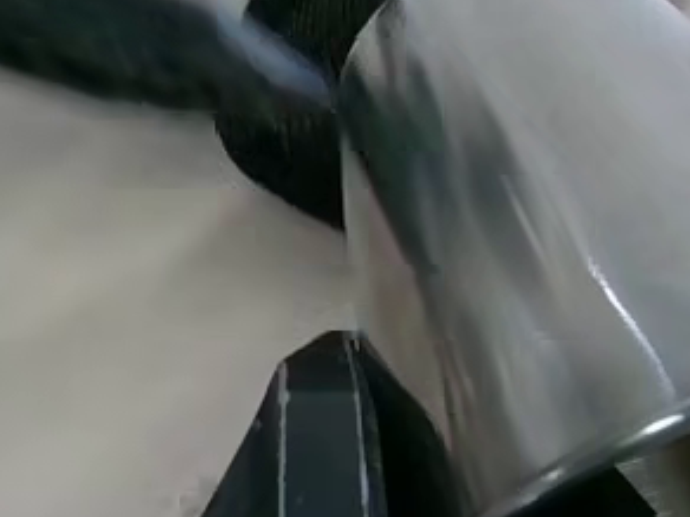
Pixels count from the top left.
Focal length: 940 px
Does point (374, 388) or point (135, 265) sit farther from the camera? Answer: point (135, 265)
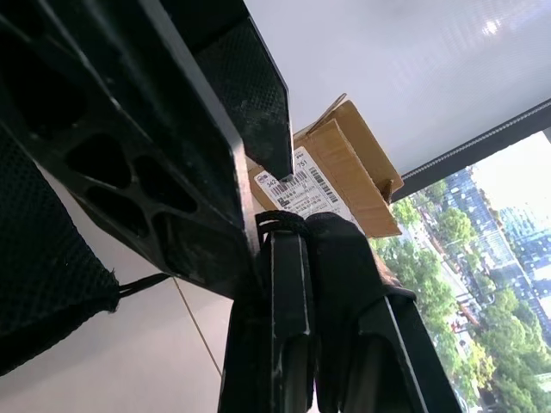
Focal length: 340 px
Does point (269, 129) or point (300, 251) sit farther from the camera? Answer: point (269, 129)
